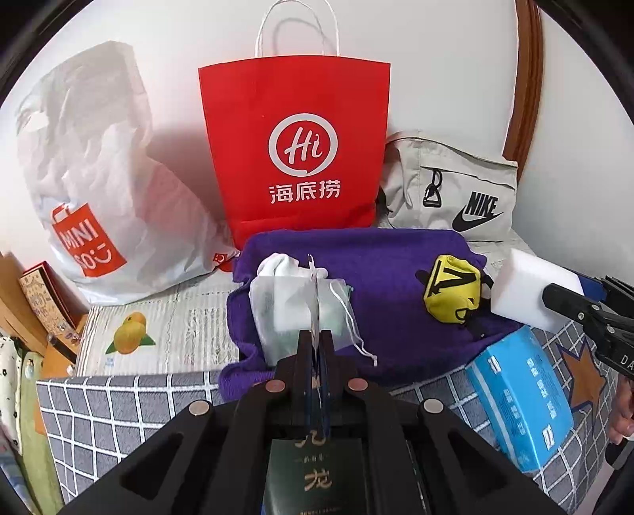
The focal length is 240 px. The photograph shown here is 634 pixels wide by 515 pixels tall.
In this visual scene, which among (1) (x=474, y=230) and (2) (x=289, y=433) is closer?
(2) (x=289, y=433)

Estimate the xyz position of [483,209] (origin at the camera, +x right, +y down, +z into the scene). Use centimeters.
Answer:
(30.6, -11.9, 34.9)

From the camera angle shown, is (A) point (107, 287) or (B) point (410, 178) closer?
(A) point (107, 287)

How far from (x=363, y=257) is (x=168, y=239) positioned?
265 millimetres

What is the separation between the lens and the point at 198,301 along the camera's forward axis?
0.975ft

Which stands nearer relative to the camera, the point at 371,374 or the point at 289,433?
the point at 289,433

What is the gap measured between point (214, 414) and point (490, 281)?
0.332 metres

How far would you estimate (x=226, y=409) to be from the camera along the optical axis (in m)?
0.071

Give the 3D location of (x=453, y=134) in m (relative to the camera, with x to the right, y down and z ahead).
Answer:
(0.321, -0.320, 0.418)

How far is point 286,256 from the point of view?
258 mm

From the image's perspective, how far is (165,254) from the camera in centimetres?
25.3

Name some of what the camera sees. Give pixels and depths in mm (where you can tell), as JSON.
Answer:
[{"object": "grey checked cloth", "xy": [118, 412]}, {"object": "red paper bag", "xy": [295, 150], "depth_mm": 270}, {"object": "white mesh drawstring pouch", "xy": [293, 312]}, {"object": "purple towel", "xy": [388, 277], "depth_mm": 326}, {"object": "white Miniso plastic bag", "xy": [91, 190]}, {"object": "yellow pouch", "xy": [455, 293], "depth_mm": 262}]

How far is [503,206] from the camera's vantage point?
0.358 metres

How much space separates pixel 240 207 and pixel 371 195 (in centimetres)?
19.0

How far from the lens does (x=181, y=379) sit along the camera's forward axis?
8.12 inches

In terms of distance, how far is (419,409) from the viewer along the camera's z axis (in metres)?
0.067

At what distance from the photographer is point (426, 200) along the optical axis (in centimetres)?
34.5

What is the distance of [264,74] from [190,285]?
0.290 meters
